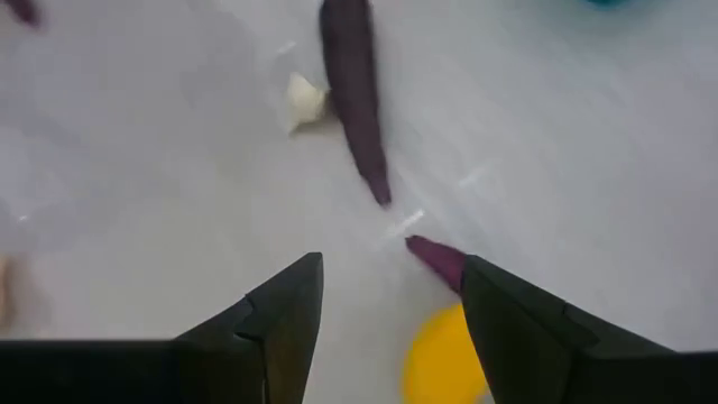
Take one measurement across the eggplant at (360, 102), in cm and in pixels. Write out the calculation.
True size ≈ 3.3 cm
Endpoints: (333, 105), (379, 100)
Size in pixels = √((379 - 333)² + (105 - 100)²) = 46 px
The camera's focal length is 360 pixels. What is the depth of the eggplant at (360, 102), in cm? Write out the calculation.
Depth = focal length × true size / size in pixels = 360 × 3.3 / 46 = 25.8 cm
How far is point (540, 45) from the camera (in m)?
0.264
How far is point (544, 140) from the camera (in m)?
0.246
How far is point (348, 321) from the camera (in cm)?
23.8
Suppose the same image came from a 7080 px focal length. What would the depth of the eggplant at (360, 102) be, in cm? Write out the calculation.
Depth = focal length × true size / size in pixels = 7080 × 3.3 / 46 = 507.9 cm
